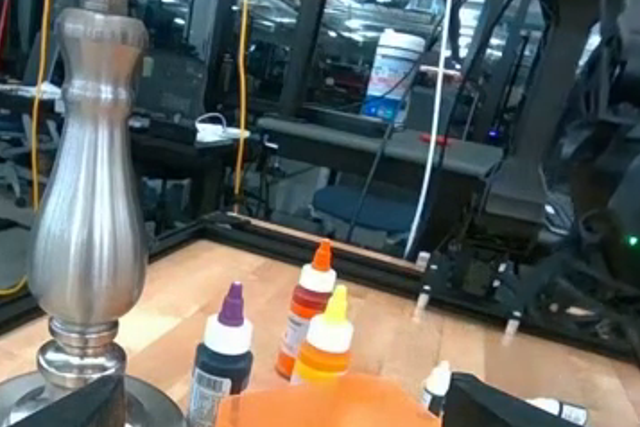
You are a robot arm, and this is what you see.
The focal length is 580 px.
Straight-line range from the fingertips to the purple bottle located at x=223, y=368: 23.3cm.
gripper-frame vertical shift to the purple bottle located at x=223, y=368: 9.8cm down.
